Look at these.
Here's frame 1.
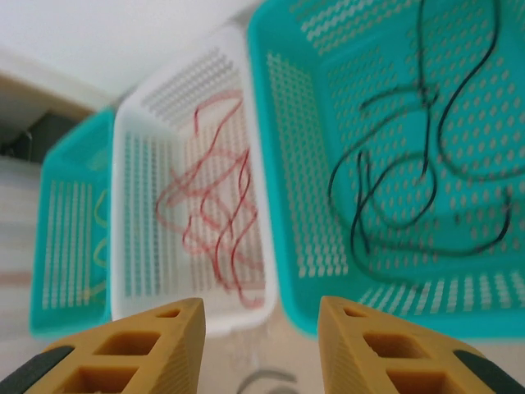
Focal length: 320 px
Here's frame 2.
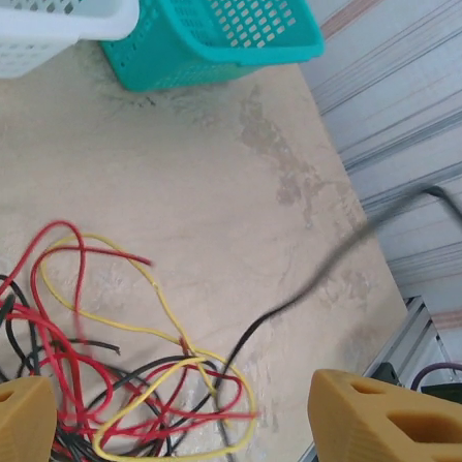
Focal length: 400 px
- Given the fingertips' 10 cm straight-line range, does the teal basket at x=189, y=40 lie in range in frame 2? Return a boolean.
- false
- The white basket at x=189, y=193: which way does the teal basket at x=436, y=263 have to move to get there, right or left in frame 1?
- left
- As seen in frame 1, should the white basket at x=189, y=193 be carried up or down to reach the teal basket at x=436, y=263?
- down
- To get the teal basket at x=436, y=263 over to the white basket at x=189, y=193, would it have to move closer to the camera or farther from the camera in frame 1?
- farther
